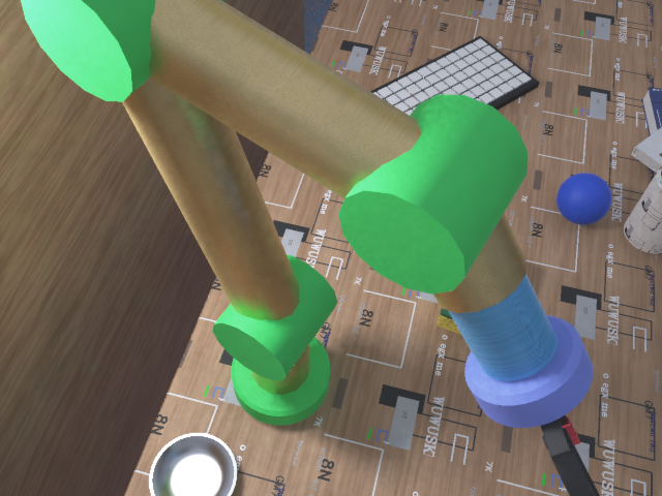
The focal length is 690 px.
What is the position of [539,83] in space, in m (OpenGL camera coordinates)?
(0.318, 0.252, -1.050)

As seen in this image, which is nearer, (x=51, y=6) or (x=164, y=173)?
(x=51, y=6)

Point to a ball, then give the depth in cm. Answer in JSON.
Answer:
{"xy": [583, 198], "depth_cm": 85.0}

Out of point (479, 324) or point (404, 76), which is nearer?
point (479, 324)

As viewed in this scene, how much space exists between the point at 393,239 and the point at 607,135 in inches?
28.34

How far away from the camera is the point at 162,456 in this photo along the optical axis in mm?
704

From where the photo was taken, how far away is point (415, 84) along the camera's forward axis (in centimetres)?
102.2

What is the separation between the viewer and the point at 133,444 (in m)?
1.117

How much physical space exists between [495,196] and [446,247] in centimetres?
4.5

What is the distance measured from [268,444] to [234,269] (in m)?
0.261

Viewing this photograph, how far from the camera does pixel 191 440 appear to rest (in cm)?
71.6

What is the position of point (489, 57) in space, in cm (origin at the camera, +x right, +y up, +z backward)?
(24.4, 29.4, -105.9)

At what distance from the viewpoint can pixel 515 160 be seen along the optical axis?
1.309 ft

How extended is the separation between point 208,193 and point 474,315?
205mm

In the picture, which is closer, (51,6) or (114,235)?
(51,6)

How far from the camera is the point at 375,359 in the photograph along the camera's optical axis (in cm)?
78.6

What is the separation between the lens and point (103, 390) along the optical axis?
0.949 meters

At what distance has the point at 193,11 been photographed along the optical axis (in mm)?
389
